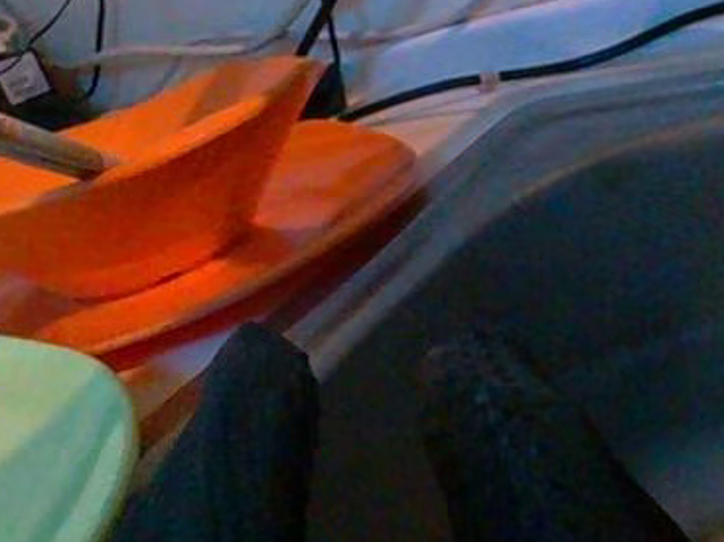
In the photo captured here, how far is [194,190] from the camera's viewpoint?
0.920 feet

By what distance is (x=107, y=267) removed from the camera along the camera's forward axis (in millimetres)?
295

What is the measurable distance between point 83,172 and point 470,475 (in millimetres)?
199

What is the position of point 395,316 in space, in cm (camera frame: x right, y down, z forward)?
(1.1, 1.5, 26.0)

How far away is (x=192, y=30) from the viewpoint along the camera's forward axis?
1.871ft

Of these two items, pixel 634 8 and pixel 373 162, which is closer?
pixel 373 162

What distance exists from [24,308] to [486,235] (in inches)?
7.72

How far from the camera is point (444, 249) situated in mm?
288

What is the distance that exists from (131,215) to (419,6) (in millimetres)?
276

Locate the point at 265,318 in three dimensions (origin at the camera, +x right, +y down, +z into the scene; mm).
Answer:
(-33, 16, 263)

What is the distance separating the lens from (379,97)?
1.648ft

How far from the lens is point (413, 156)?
335mm

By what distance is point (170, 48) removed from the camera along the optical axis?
1.891ft

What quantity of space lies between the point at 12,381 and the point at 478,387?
0.602 feet

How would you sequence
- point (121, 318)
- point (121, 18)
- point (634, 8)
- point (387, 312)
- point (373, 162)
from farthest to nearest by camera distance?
point (121, 18), point (634, 8), point (373, 162), point (121, 318), point (387, 312)

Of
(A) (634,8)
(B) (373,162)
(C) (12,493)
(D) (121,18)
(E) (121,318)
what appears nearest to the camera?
(C) (12,493)

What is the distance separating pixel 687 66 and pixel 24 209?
0.298 meters

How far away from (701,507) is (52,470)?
27.4 centimetres

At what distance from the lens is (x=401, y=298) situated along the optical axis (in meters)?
0.266

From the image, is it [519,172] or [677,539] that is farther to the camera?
[519,172]

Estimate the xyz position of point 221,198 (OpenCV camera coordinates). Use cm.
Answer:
(-5.4, -2.8, 29.7)

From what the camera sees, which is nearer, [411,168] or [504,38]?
[411,168]

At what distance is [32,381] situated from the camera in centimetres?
22.0
